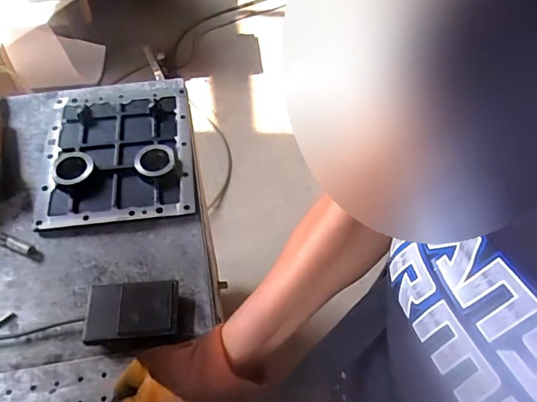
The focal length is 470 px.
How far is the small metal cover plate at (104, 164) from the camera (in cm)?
69.7
